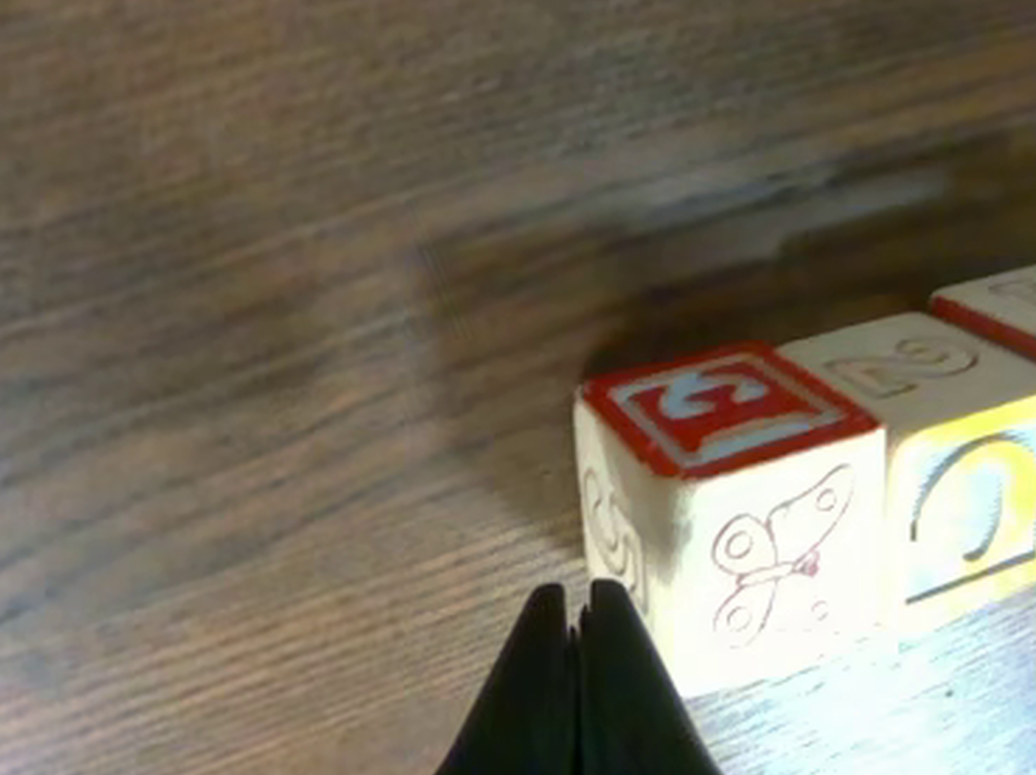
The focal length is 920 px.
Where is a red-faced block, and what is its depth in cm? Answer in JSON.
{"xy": [731, 456], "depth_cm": 10.4}
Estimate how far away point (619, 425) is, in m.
0.11
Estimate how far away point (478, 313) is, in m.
0.12
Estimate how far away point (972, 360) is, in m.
0.12
